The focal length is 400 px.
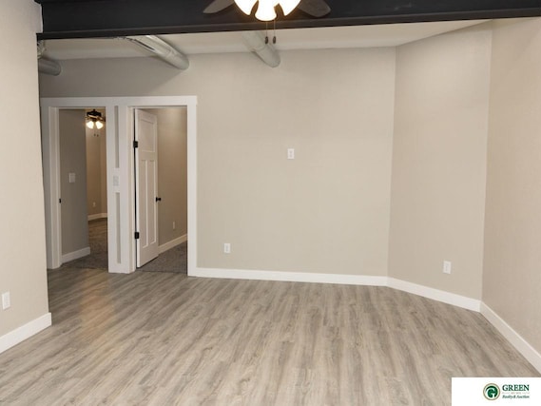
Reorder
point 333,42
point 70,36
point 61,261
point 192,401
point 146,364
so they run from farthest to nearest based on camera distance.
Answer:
point 61,261, point 333,42, point 70,36, point 146,364, point 192,401

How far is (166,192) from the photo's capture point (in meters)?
6.31

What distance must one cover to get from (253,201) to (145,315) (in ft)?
6.10

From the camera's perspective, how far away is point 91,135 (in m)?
9.86

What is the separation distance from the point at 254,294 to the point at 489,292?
7.30 feet

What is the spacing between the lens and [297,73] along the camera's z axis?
4701 millimetres

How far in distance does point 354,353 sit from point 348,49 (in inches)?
129

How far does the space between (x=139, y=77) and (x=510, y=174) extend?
408 centimetres

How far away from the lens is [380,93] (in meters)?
4.57

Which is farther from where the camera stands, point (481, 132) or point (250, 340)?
point (481, 132)

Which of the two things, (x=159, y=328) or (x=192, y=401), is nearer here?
(x=192, y=401)

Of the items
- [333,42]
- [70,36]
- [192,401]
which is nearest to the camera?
[192,401]

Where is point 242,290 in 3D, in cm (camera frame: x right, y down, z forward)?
(-31, 96, 446)

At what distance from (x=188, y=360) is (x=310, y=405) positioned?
3.08ft

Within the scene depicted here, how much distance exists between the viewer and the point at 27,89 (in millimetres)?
3085

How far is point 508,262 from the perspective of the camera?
3.28m

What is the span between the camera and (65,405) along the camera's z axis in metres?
2.23

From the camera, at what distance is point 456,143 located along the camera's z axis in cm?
398

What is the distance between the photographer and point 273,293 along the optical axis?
172 inches

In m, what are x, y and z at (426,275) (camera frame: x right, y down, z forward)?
(1.62, 0.75, 4.29)

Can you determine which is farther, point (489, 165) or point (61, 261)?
point (61, 261)

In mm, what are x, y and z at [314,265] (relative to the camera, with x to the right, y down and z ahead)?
(517, 746, 4833)

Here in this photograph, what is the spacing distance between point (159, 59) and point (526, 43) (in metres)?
3.72
